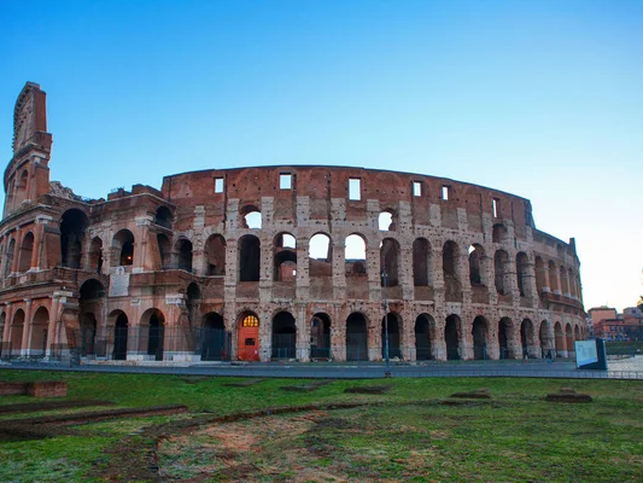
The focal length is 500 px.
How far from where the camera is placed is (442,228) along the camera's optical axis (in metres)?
36.3

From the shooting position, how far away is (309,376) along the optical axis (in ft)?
61.4

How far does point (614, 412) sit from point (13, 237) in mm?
38829

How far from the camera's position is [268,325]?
32.2 metres

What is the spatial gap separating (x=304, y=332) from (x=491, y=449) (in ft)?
85.1

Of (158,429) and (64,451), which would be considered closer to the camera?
(64,451)

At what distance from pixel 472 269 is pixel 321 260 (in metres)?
12.7

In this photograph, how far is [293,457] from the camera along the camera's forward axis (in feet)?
20.0

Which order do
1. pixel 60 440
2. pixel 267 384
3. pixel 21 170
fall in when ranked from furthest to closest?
pixel 21 170 > pixel 267 384 > pixel 60 440

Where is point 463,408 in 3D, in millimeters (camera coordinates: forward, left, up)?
(10729, -3033, -3560)

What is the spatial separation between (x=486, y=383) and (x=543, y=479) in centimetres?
1220

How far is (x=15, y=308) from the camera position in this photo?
34.2 meters

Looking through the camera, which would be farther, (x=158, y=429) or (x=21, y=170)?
(x=21, y=170)

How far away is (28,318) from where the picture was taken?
32266 millimetres

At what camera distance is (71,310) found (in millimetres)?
30820

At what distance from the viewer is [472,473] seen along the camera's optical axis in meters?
5.28

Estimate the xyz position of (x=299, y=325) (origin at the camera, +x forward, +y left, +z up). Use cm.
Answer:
(3217, 139, -538)

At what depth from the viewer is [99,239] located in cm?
3602

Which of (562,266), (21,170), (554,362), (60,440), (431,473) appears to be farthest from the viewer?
(562,266)

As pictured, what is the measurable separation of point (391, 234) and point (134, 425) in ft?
91.9

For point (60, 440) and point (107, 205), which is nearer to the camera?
point (60, 440)

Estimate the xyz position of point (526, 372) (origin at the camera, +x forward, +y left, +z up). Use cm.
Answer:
(2072, -843, -538)

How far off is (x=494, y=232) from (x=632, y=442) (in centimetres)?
3551
